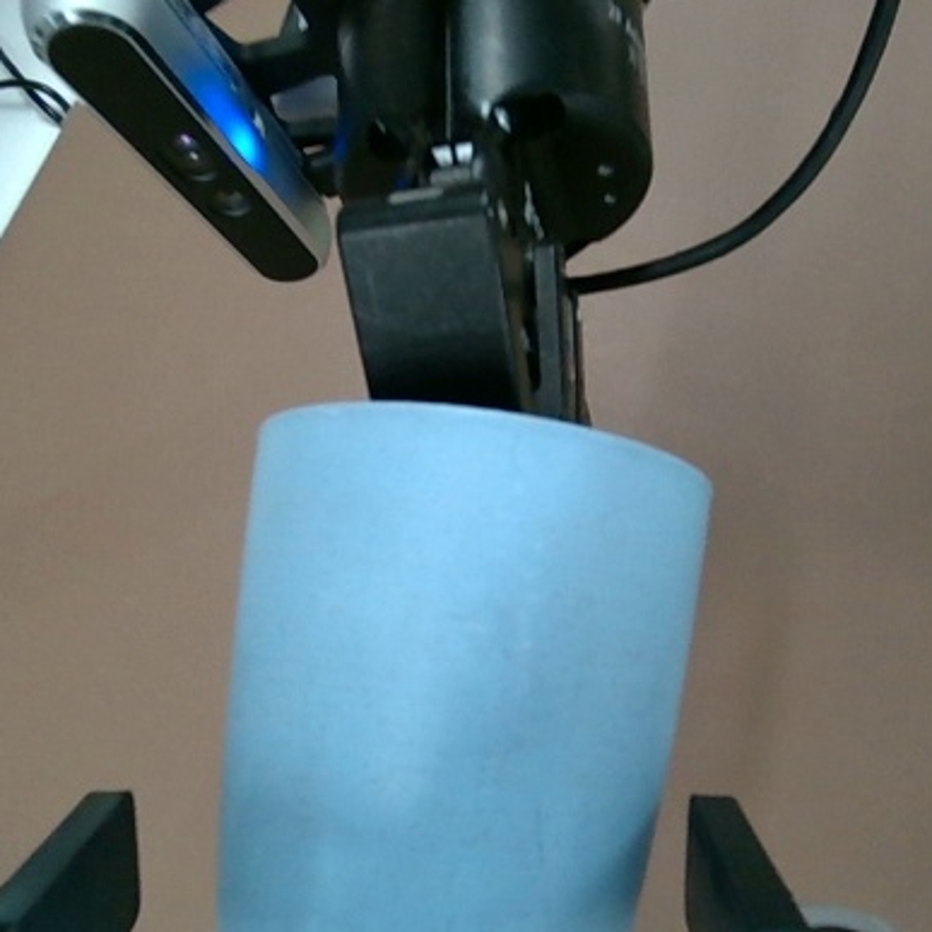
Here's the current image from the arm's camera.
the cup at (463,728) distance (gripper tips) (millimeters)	33
